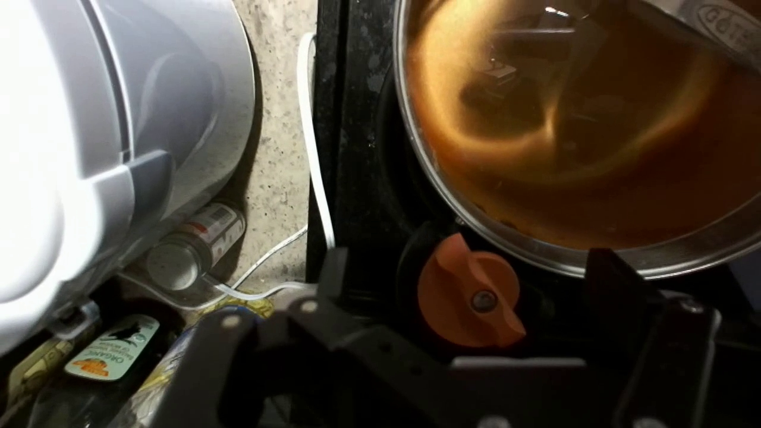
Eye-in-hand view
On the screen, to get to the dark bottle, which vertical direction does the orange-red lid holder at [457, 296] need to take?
down
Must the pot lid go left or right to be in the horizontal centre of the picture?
left
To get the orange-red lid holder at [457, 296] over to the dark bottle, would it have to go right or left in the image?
left
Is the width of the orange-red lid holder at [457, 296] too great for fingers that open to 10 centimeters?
No
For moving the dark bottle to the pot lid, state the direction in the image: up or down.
up
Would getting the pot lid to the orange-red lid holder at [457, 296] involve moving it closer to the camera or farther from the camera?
closer
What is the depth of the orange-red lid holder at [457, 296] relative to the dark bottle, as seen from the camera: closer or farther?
closer
